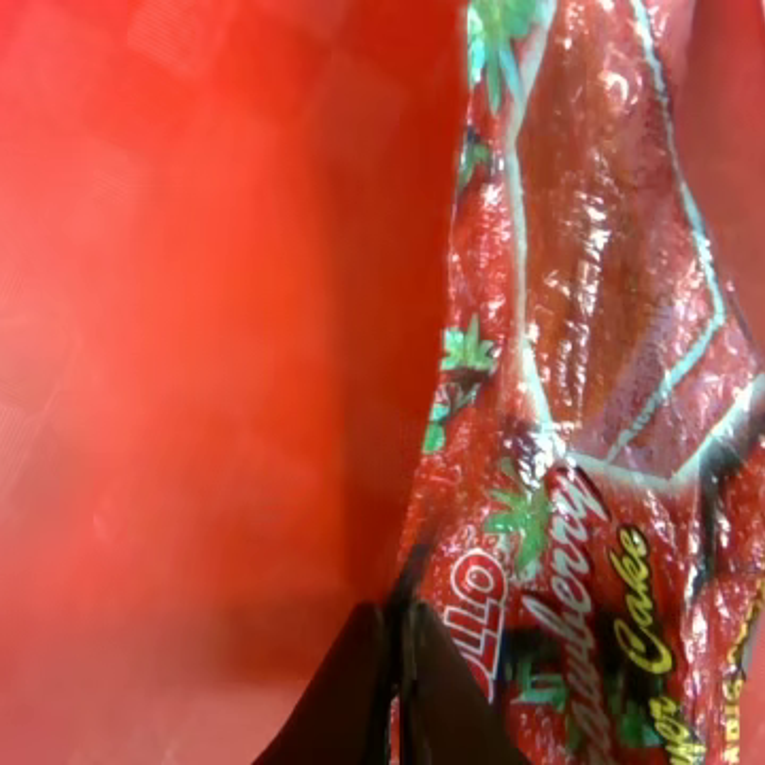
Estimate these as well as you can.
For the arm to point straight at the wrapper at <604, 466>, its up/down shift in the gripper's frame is 21 millimeters up.
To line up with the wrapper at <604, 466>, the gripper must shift right.
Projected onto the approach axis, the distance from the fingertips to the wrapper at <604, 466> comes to 10 millimeters.
